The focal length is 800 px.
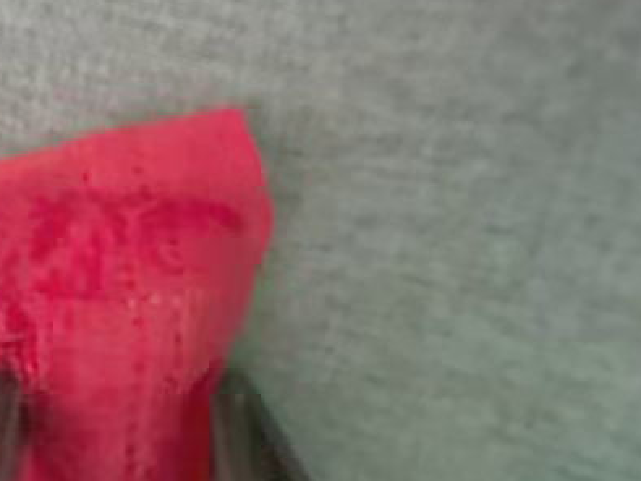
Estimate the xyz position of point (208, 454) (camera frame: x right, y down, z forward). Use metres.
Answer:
(-0.013, 0.026, 0.095)

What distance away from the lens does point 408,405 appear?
0.089 m

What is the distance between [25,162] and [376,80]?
0.039m

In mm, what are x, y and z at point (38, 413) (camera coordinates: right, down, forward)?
(-35, 21, 93)

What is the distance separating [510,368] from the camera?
89 millimetres

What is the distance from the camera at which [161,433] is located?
0.094 metres

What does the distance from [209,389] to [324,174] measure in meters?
0.029

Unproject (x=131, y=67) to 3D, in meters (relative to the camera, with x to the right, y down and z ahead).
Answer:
(-0.020, -0.019, 0.086)

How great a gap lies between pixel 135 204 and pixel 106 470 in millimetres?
33

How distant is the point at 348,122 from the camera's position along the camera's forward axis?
0.284 ft

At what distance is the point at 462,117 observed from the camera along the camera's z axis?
87 mm

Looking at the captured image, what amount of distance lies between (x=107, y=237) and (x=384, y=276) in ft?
0.104

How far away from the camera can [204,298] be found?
9.2 centimetres

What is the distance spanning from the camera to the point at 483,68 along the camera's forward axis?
8.7cm

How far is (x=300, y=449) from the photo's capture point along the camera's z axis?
9.0 cm

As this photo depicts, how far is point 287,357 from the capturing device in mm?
89

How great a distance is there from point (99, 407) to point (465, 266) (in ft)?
0.146

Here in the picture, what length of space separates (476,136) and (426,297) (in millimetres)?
17
